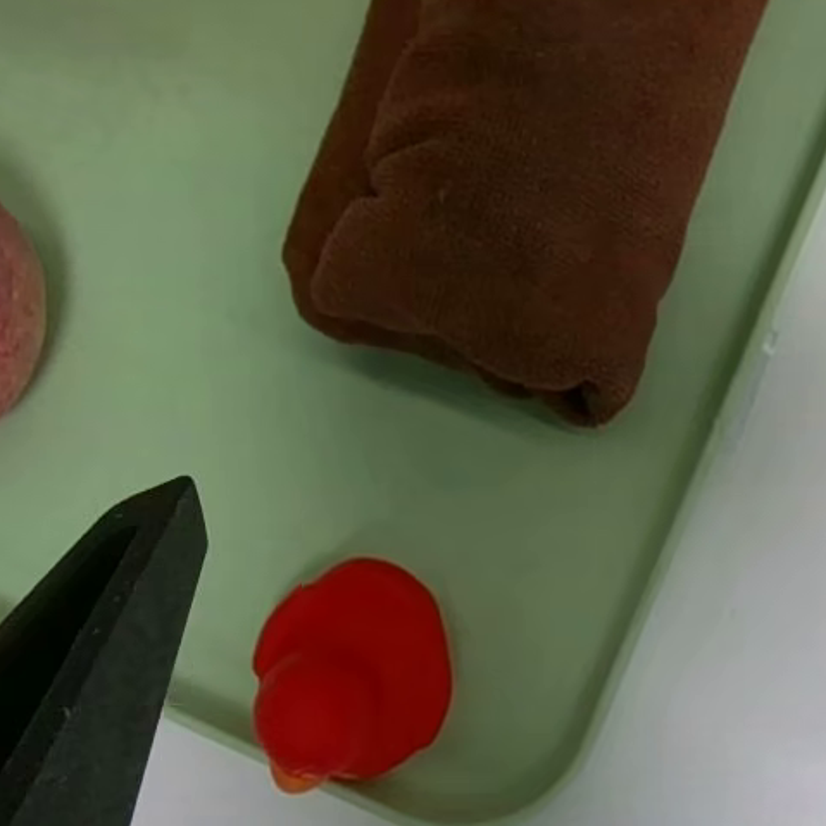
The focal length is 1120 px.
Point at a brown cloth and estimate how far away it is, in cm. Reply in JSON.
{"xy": [549, 56], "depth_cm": 21.3}
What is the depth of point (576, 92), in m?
0.215
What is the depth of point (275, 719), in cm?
23.5
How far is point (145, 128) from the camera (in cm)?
28.7
